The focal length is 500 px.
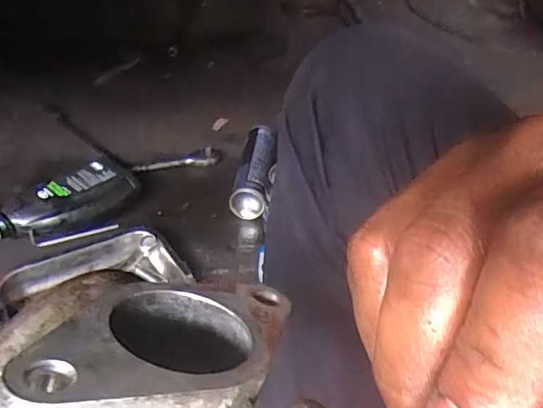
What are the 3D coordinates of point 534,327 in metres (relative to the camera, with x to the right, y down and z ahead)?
(0.048, 0.023, 0.092)

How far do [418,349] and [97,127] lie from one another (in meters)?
1.057

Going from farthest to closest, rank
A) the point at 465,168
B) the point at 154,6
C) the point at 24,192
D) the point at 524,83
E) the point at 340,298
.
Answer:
the point at 524,83 → the point at 154,6 → the point at 24,192 → the point at 340,298 → the point at 465,168

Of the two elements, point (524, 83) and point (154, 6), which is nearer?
point (154, 6)

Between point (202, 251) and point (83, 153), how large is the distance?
14.09 inches

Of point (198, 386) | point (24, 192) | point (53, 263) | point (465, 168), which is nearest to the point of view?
point (198, 386)

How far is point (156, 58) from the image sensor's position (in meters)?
1.366

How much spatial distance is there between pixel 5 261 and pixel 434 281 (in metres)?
0.829

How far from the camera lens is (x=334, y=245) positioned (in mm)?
358

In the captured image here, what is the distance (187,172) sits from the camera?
3.295 ft

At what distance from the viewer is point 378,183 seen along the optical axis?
0.331 meters

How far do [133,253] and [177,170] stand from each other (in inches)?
10.29

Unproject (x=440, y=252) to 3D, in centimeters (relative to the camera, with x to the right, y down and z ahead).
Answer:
(3.7, 1.1, 11.0)

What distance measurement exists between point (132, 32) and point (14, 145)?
439mm

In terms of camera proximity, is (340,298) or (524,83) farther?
(524,83)

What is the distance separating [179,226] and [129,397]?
2.653 ft

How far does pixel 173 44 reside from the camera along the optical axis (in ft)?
4.361

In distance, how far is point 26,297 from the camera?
2.459 ft

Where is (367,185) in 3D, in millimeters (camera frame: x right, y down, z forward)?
(64, -12, 334)

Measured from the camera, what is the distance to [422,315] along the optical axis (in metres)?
0.112

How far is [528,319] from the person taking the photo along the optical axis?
92 mm

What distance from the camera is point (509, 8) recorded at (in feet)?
6.429

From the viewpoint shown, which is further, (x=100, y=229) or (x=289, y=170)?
(x=100, y=229)
